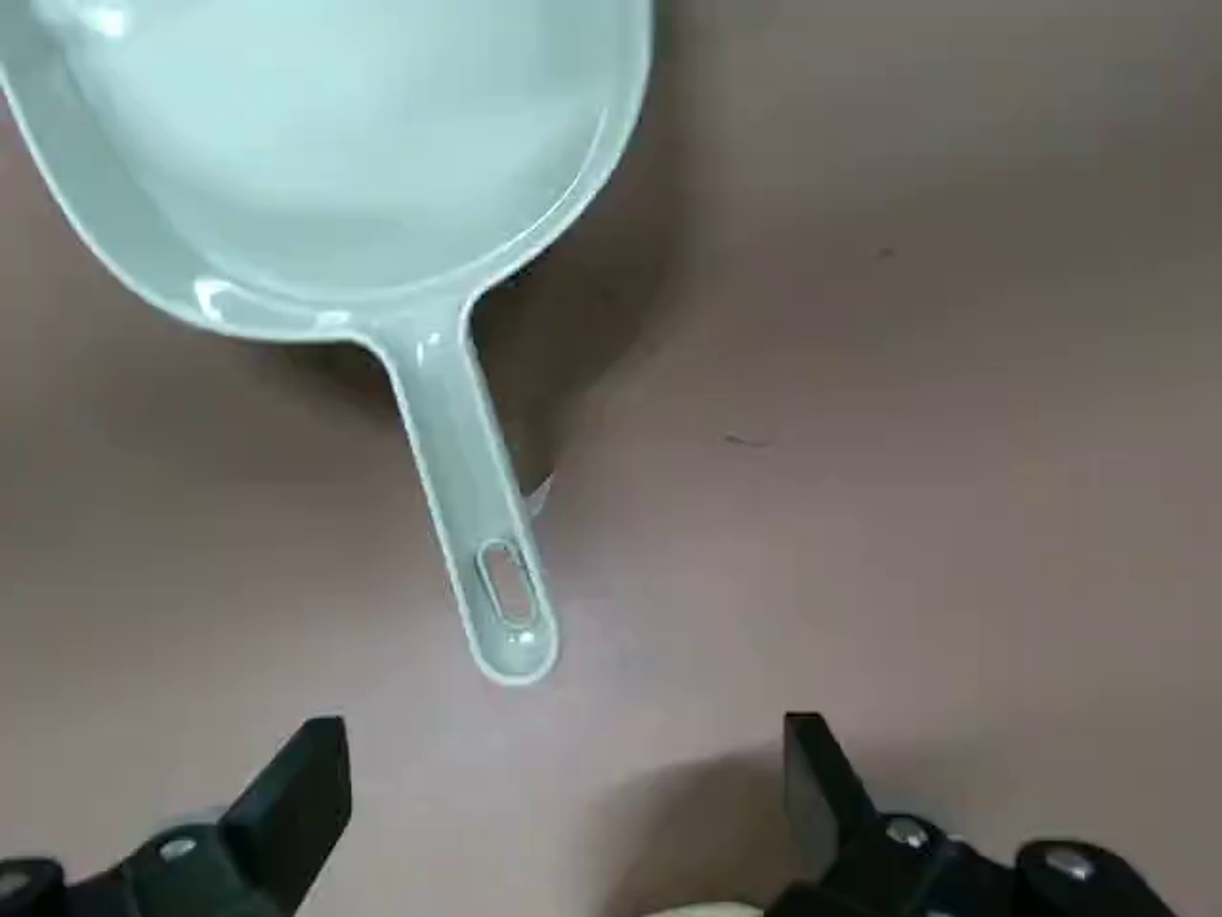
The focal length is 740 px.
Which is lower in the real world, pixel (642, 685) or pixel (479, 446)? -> pixel (642, 685)
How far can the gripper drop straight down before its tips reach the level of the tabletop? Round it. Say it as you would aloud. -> seventeen centimetres
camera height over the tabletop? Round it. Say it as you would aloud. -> thirty-one centimetres
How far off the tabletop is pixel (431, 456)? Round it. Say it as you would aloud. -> six centimetres
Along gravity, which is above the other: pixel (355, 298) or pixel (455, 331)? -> pixel (455, 331)
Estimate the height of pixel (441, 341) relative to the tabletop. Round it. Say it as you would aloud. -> five centimetres
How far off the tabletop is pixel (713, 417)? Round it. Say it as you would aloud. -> zero centimetres
